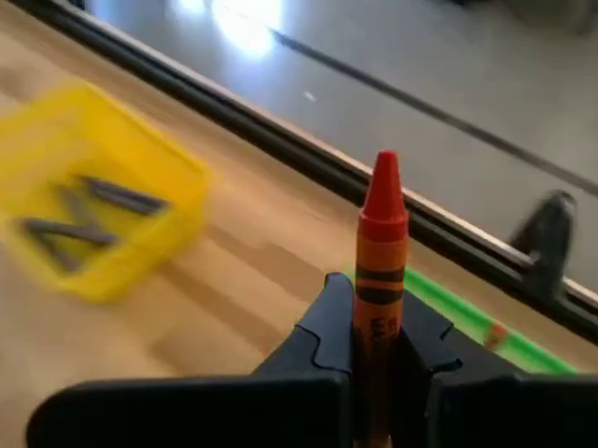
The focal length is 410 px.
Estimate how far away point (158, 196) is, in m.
0.318
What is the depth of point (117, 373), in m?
0.242
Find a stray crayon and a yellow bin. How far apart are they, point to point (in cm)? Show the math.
Stray crayon: at (383, 213), depth ≈ 7.0 cm
Yellow bin: at (72, 136), depth ≈ 32.0 cm
Difference across the image ≈ 22.6 cm
Depth difference = 32.0 - 7.0 = 25.0 cm
Straight-line distance = sqrt(difference across the image^2 + depth difference^2) = sqrt(22.6^2 + 25.0^2) = 33.7 cm
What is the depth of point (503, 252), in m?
0.305
